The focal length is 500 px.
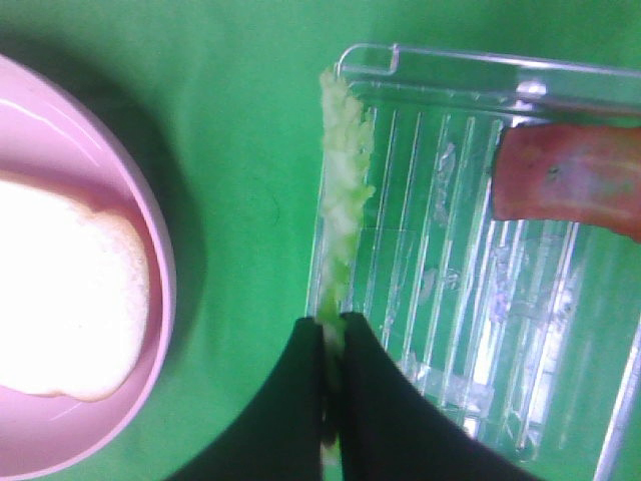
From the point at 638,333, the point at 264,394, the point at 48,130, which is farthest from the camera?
the point at 638,333

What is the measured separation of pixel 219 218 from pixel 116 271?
51mm

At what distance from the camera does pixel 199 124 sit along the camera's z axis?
0.228 m

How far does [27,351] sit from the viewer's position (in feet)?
0.749

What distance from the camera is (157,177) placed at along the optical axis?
9.26 inches

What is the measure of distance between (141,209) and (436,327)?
14.8 cm

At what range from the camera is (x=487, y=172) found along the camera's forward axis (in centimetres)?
23.0

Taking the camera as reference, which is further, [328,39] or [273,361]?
[273,361]

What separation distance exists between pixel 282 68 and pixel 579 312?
0.595 ft

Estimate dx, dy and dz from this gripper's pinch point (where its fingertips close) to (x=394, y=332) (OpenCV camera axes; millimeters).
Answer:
(36, 23, 129)

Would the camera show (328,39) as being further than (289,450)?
Yes

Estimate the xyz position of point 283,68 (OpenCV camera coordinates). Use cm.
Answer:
(-1.6, -6.8, 22.0)

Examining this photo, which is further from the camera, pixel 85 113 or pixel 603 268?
pixel 603 268

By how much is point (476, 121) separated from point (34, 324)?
0.709 ft

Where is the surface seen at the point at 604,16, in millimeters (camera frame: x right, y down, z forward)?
(119, -86, 211)

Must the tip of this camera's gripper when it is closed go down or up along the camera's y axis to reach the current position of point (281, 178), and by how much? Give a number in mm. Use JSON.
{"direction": "up", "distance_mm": 52}

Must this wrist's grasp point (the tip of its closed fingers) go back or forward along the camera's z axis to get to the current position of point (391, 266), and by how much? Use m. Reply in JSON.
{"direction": "forward", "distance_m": 0.120}

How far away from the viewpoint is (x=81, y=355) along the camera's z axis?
0.749ft

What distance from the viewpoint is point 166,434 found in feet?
0.882

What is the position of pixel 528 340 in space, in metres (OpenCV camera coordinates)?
(0.102, 0.058, 0.248)

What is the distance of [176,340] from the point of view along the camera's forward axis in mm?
255

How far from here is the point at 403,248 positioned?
23.8cm

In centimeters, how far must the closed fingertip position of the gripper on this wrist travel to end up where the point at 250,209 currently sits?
12.7

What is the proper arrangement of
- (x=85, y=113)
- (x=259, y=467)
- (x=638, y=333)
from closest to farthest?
(x=259, y=467), (x=85, y=113), (x=638, y=333)

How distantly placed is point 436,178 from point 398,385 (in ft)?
0.517

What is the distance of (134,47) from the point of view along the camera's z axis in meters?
0.221

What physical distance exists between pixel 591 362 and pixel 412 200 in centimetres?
12.2
